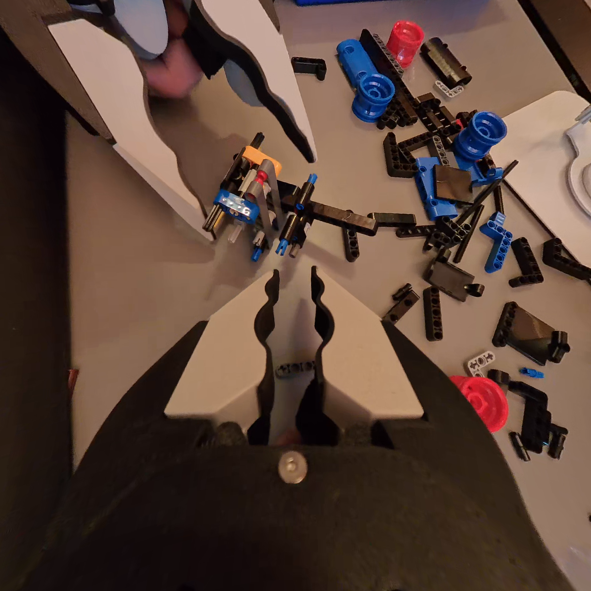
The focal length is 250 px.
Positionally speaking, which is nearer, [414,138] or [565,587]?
[565,587]

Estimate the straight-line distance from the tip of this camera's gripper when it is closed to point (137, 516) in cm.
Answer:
12.5

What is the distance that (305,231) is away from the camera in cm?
15.7

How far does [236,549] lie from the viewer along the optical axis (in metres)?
0.040

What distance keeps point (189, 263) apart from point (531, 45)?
454 millimetres

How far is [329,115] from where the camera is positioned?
0.219m

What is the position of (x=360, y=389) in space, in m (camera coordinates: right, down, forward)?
(0.018, 0.026, 0.069)

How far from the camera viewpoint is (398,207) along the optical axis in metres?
0.203

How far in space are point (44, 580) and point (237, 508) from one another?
0.030 meters

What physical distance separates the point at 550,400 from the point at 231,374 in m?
0.229

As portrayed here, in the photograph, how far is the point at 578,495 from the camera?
6.29 inches

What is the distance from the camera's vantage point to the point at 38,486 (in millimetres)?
114

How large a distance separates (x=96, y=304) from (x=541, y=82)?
47.6 cm

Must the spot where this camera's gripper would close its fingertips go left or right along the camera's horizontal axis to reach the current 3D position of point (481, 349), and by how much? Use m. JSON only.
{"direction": "right", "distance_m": 0.134}

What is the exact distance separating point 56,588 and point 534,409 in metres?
0.234

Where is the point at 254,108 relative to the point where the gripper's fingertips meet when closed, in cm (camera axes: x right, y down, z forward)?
(-3.5, -14.3, 5.7)

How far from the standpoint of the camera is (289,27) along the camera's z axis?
242mm

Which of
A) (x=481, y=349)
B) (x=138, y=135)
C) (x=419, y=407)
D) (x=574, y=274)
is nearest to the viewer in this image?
(x=419, y=407)

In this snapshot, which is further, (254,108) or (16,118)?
(254,108)

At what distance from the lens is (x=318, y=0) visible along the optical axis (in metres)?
0.252

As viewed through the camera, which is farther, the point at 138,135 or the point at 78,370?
the point at 78,370

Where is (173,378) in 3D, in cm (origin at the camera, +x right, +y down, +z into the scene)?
(-3.5, 2.4, 7.2)

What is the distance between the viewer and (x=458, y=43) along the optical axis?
0.272 meters

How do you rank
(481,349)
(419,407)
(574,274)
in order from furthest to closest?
(574,274) → (481,349) → (419,407)

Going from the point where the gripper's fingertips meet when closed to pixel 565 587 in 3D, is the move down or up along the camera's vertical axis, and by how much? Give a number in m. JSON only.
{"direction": "down", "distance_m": 0.061}

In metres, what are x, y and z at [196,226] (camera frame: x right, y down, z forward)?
(-0.060, -0.042, 0.150)

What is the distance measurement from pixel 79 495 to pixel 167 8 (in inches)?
8.17
